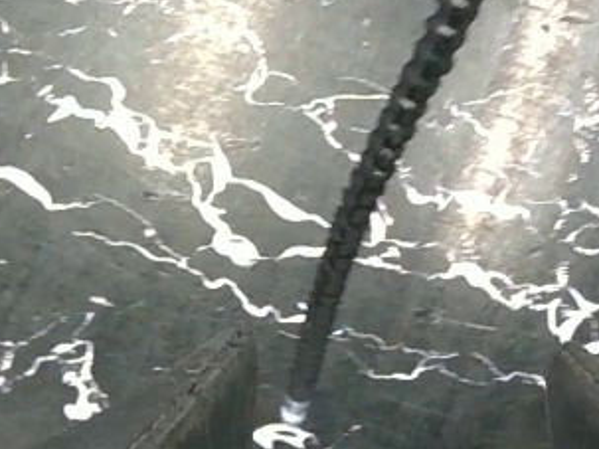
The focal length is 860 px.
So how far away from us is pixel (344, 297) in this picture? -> About 0.394 metres.
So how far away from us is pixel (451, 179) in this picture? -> About 0.393 metres.
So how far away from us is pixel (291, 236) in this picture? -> About 0.392 metres.
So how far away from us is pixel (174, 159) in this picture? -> About 0.390 metres.
